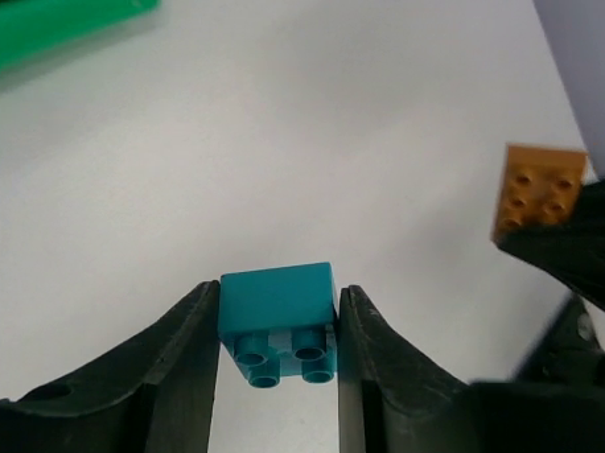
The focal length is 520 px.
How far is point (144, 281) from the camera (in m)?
0.32
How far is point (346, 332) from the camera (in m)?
0.10
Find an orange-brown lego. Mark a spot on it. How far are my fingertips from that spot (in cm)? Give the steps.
Where the fingertips would meet: at (272, 296), depth: about 14.9 cm
Orange-brown lego: at (542, 177), depth: about 21.5 cm
Ahead = object depth - fingertip depth = 21.5 - 14.9 = 6.6 cm
Right of the fingertips: about 11.0 cm
Down from the fingertips: about -4.2 cm
Total distance = sqrt(ahead^2 + right^2 + down^2) = sqrt(6.6^2 + 11.0^2 + (-4.2)^2) = 13.5 cm
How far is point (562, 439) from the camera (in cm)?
3.2
